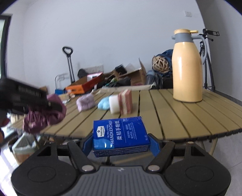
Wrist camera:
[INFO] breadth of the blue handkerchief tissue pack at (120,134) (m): 0.06
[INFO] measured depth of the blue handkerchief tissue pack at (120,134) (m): 0.13
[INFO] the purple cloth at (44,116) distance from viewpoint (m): 0.17
